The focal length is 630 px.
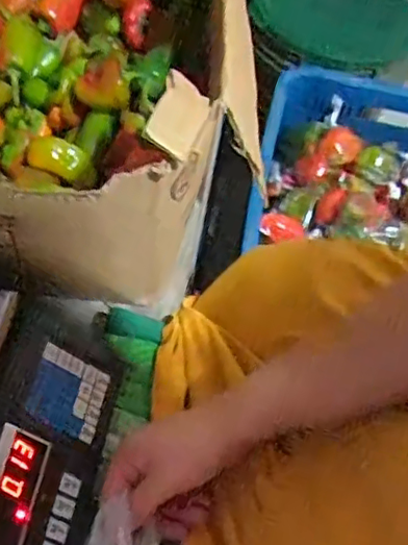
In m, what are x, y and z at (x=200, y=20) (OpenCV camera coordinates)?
(-0.007, -0.366, 0.931)

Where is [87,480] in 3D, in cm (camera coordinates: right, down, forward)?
(-8.6, 15.5, 46.1)

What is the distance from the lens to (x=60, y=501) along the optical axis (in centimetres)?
44.2

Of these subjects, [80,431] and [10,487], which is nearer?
[10,487]

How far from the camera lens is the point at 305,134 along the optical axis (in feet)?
3.521

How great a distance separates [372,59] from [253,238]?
589 millimetres

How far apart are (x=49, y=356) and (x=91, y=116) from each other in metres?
0.266

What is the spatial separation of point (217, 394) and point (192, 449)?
0.051 meters

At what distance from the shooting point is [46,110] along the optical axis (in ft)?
2.181

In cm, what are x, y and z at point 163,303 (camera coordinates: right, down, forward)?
(-3.8, 2.9, 58.9)

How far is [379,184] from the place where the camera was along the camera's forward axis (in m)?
0.992

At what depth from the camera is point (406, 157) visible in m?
1.013

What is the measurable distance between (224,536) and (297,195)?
596 millimetres

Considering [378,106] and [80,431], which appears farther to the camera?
[378,106]

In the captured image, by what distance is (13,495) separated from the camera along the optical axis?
0.417 meters

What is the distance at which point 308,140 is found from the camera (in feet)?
3.524

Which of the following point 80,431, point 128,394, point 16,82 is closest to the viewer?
point 80,431

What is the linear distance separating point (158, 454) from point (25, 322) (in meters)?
0.145

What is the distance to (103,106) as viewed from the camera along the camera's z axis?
1.957 feet

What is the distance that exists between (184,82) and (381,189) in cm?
60.0

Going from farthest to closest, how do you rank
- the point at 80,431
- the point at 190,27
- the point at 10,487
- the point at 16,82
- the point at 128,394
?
the point at 190,27 > the point at 16,82 > the point at 128,394 > the point at 80,431 > the point at 10,487

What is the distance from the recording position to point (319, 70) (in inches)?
38.37

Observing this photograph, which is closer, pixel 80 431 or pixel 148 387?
pixel 80 431
